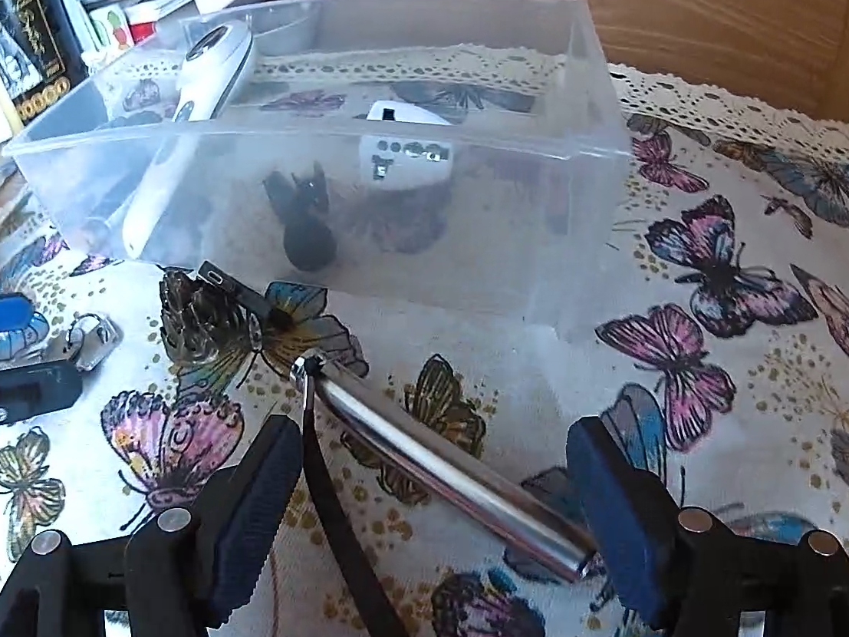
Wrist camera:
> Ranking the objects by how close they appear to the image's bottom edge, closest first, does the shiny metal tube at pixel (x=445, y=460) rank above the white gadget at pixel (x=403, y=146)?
yes
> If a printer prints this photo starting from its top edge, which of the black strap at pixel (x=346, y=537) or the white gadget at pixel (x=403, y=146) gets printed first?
the white gadget
